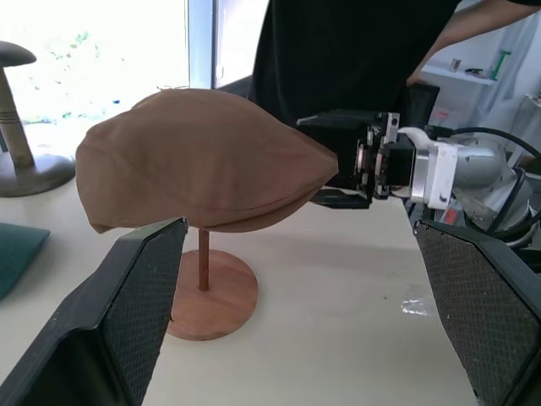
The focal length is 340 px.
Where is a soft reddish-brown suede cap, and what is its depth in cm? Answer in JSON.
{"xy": [201, 156], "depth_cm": 25.1}
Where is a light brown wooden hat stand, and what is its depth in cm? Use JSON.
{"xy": [216, 292], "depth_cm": 41.1}
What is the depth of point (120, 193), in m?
0.251
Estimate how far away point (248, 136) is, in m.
0.258
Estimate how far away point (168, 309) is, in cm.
8.9
